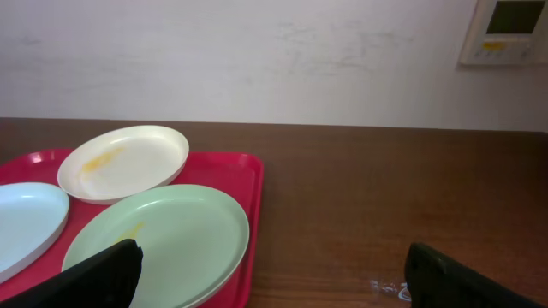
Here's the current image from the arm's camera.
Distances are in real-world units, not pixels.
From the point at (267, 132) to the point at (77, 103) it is forty-five centimetres.
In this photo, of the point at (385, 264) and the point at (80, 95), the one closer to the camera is the point at (385, 264).
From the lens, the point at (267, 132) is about fifty-eight centimetres away.
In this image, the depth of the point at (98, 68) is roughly fifty-nine centimetres.
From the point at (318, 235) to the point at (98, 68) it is fifty-seven centimetres.
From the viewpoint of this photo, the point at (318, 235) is thirty-three centimetres away.
